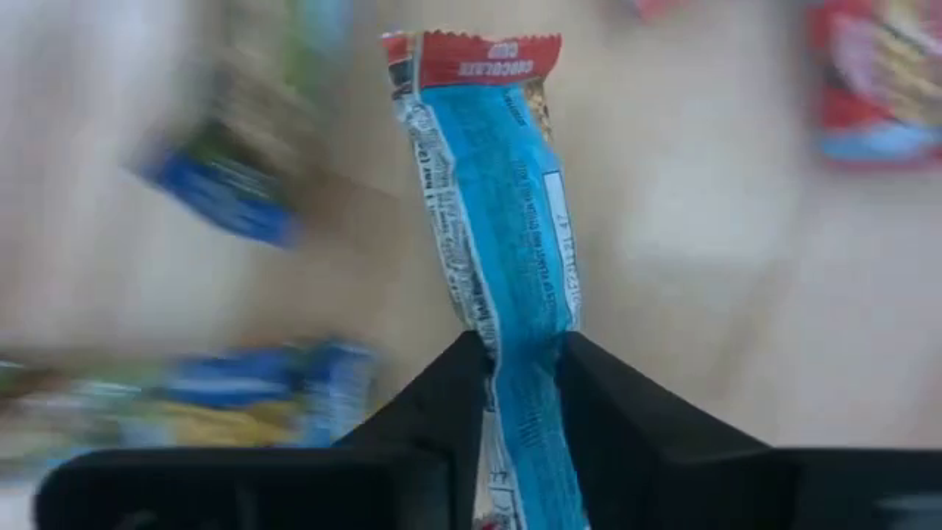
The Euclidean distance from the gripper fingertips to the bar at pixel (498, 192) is 3.7 centimetres.
